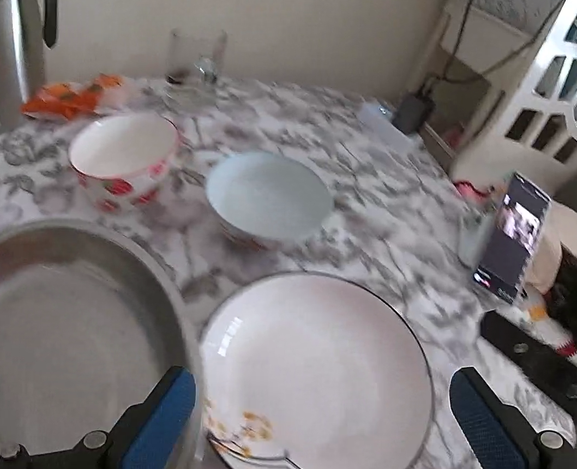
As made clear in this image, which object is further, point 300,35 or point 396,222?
point 300,35

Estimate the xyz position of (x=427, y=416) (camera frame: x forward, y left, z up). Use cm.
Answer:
(21.2, -10.6, -13.7)

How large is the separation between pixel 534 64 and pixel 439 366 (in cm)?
43.9

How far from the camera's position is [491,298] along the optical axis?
34.9cm

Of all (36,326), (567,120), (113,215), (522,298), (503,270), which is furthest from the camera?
(567,120)

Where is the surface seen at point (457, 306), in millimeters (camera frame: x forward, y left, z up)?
(328, -186, -76)

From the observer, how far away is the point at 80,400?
0.172 m

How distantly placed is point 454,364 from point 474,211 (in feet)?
0.819

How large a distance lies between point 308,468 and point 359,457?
0.137ft

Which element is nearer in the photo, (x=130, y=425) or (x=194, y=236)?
(x=130, y=425)

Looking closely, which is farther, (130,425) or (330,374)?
(330,374)

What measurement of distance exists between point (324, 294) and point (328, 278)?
14mm

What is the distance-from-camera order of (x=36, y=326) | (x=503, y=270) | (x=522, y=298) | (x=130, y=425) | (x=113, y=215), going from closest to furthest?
(x=130, y=425) < (x=36, y=326) < (x=113, y=215) < (x=503, y=270) < (x=522, y=298)

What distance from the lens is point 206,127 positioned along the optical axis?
1.419 ft

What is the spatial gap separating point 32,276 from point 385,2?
2.269ft

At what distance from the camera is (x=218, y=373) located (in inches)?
8.64

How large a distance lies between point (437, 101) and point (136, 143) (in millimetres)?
653

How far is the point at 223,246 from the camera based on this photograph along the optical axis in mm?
310

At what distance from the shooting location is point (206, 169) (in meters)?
0.376

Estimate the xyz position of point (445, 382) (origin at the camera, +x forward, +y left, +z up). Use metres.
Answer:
(0.264, -0.145, -0.135)

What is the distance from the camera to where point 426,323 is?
30.3cm

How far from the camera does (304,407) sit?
8.92 inches

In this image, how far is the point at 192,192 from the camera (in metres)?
0.348
